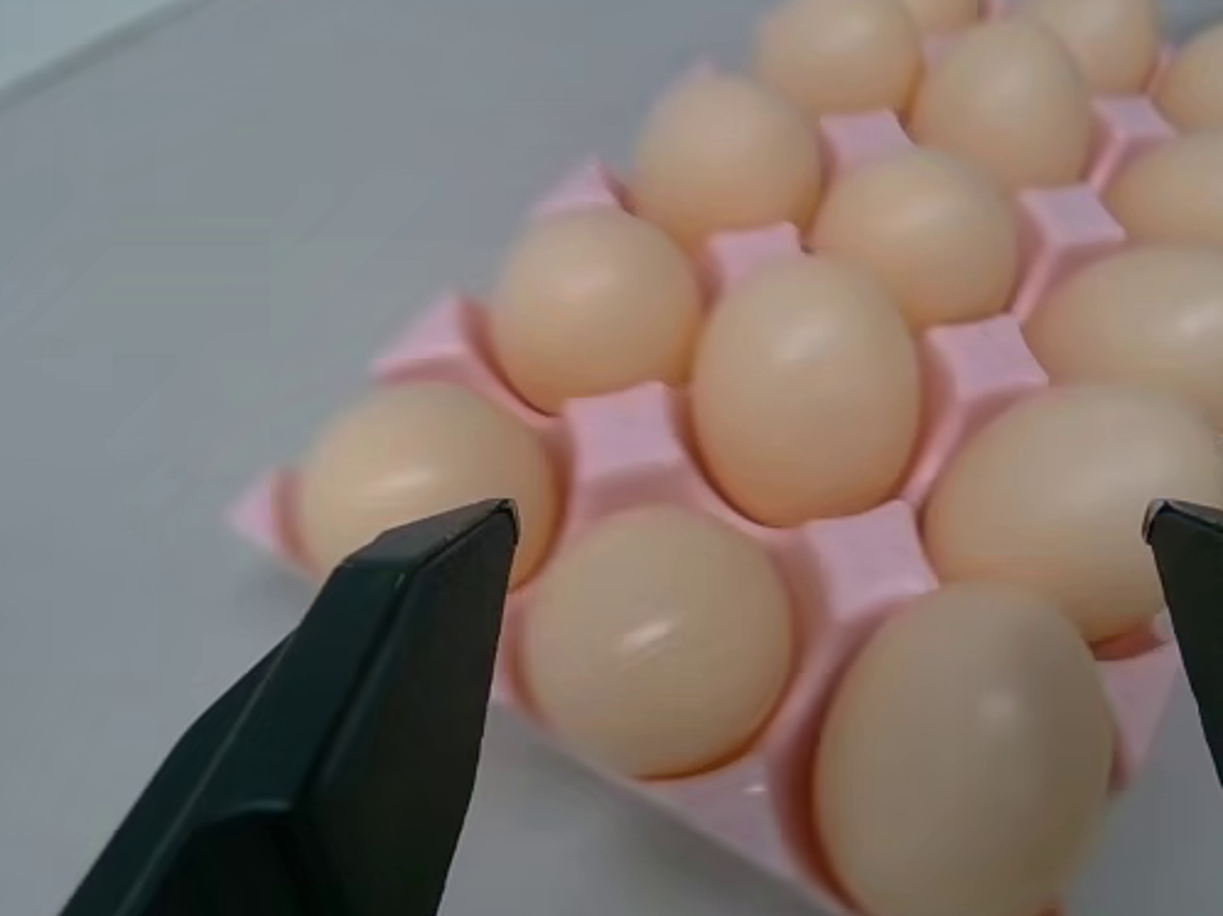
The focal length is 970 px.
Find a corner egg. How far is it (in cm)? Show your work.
Location: (966, 755)
Edge pixels: (828, 709), (1097, 817)
Size in pixels = sqrt((1097 - 828)^2 + (817 - 709)^2) = 290 px
True size ≈ 3.5 cm
Depth = focal length * true size / size in pixels = 970 * 3.5 / 290 = 11.7 cm
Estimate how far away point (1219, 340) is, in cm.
15.4
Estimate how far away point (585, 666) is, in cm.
12.3
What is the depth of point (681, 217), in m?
0.180
